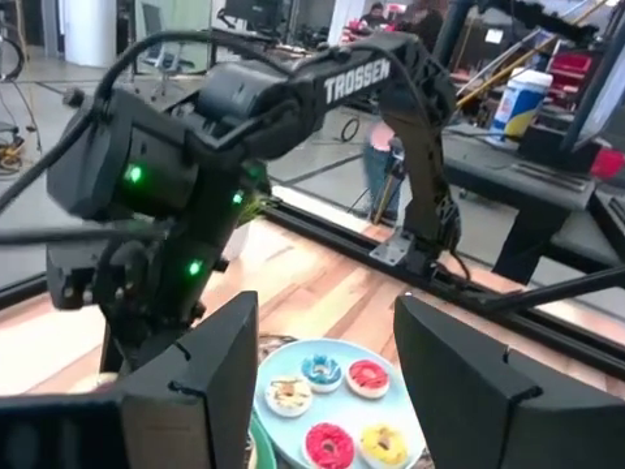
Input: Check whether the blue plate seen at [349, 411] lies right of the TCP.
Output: yes
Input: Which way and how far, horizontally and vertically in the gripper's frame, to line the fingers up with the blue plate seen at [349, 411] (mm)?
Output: Shift 49 millimetres to the right and 273 millimetres down.
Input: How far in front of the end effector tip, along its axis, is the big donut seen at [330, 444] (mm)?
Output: Estimated 209 millimetres.
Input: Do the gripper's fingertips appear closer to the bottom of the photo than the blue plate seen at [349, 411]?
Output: No.
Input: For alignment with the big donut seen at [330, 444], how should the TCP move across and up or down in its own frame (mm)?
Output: The sideways and vertical offset from the gripper's axis to the big donut seen at [330, 444] is 23 millimetres to the right and 263 millimetres down.
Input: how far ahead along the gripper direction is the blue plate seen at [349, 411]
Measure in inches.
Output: Still 10.4 inches.
